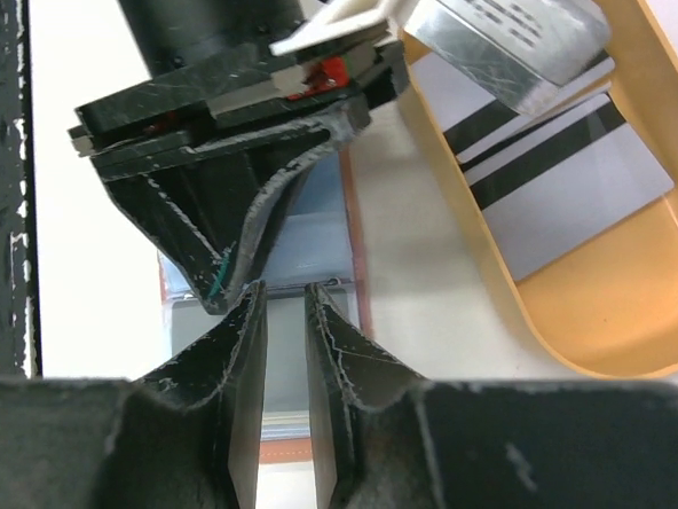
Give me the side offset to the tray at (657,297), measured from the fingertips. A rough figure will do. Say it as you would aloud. right seventeen centimetres
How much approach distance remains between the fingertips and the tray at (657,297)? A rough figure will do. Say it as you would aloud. four centimetres
